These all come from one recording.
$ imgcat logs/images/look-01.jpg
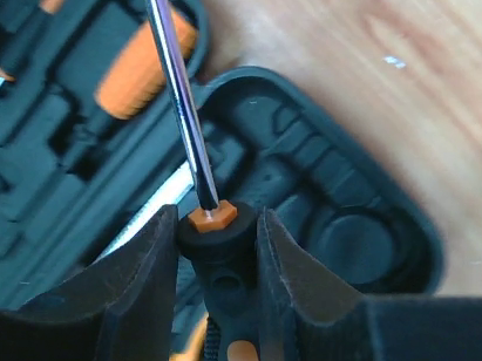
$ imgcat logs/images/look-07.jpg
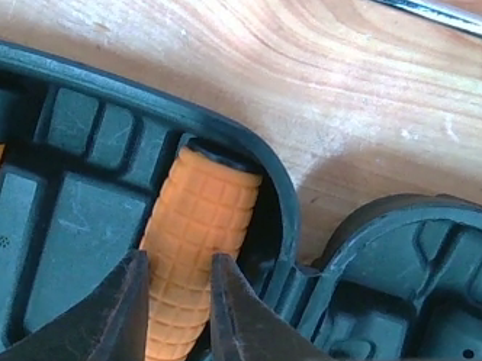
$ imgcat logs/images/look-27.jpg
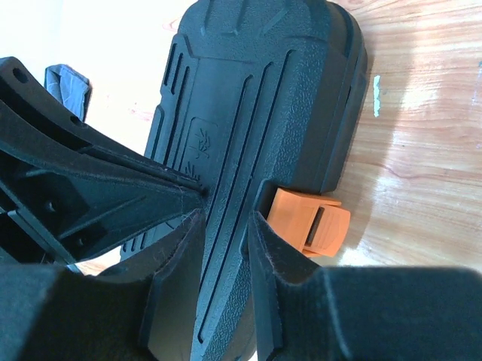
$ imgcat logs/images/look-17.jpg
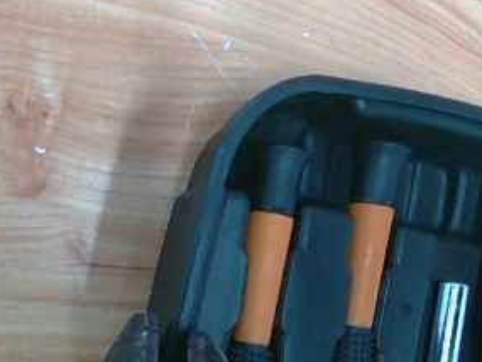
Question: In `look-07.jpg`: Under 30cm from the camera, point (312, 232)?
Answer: yes

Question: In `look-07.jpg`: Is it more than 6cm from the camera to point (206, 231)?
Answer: yes

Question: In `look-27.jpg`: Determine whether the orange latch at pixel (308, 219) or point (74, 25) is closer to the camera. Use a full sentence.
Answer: Looking at the orange latch at pixel (308, 219) and point (74, 25), what sits nearer the lens is the orange latch at pixel (308, 219).

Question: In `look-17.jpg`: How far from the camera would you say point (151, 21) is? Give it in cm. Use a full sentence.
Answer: Seen from the camera, point (151, 21) lies at a depth of 17.5cm.

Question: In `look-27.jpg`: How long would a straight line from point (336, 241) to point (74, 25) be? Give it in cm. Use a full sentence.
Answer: The vector from point (336, 241) to point (74, 25) has a length of 66.8cm.

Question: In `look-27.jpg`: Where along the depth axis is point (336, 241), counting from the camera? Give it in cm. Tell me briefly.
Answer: The picture puts point (336, 241) at a depth of 17.1cm.

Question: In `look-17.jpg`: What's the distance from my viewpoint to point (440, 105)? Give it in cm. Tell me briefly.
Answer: The camera's distance to point (440, 105) comes out to 17.5cm.

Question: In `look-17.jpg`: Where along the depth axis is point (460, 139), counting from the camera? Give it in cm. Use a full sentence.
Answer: By my estimate, point (460, 139) is 18.1cm from the camera.

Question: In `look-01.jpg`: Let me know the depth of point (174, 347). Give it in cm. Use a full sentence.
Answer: From where the picture was taken, point (174, 347) is about 24.7cm away.

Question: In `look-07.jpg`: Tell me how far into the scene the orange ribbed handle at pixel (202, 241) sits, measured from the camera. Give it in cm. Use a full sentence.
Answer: Along the camera's viewing axis, the orange ribbed handle at pixel (202, 241) is 14.5cm out.

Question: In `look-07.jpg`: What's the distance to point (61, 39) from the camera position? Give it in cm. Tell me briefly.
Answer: Point (61, 39) sits 16.4cm from the camera.

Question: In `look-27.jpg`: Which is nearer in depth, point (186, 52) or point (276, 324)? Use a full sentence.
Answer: Looking at point (186, 52) and point (276, 324), the camera sits closer to point (276, 324).

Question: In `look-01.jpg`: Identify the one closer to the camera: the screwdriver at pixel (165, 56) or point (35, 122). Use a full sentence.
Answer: Measured from the camera, the closer of the screwdriver at pixel (165, 56) and point (35, 122) is the screwdriver at pixel (165, 56).

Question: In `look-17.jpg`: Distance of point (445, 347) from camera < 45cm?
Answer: yes

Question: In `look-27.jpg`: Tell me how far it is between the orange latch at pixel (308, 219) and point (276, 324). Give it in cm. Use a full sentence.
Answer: The actual distance between the orange latch at pixel (308, 219) and point (276, 324) is close to 10.6cm.

